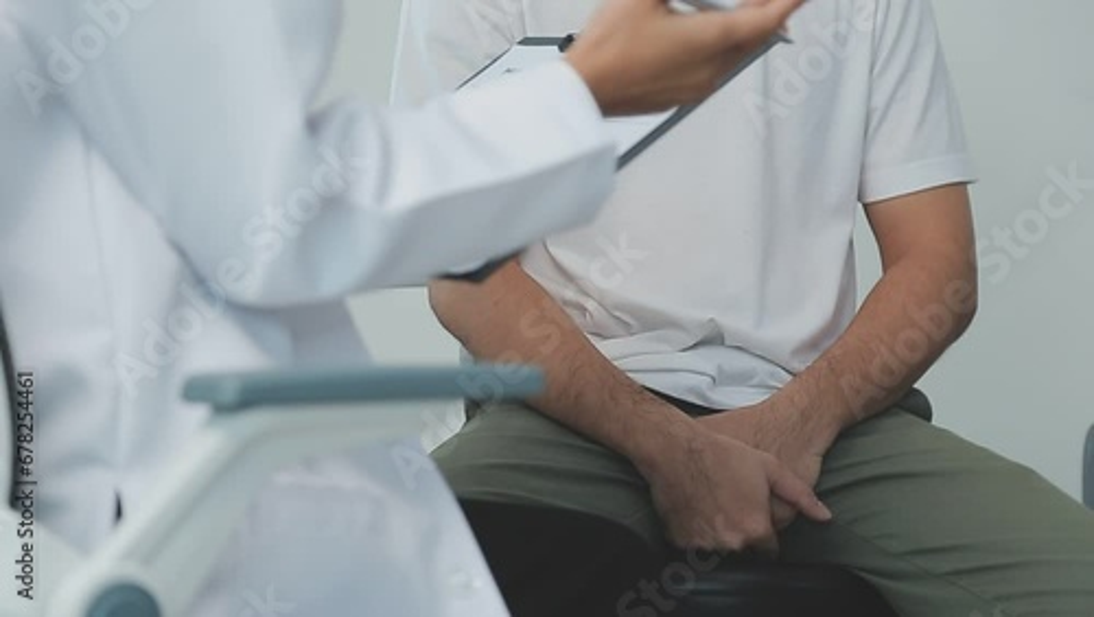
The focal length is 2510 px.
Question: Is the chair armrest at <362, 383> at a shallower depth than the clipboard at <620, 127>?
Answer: yes

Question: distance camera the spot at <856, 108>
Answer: 2.86m

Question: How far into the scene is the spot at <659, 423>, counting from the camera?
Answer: 2.61m

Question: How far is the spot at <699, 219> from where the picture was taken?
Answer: 2.79m

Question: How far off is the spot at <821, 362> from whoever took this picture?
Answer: 2.73m

